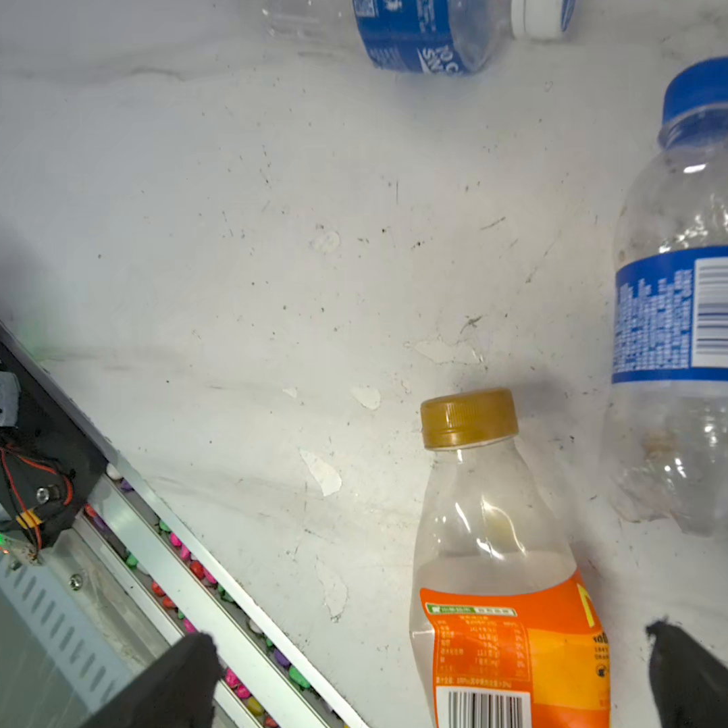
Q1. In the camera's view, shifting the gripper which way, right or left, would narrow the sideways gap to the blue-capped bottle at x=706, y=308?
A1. Right

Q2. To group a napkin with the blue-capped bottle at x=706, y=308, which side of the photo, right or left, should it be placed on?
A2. Right

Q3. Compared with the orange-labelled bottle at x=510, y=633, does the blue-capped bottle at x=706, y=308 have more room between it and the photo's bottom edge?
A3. Yes

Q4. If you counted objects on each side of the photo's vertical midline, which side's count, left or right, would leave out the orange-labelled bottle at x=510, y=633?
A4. Left

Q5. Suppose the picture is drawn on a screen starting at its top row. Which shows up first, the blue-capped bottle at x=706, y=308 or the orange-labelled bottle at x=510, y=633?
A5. The blue-capped bottle

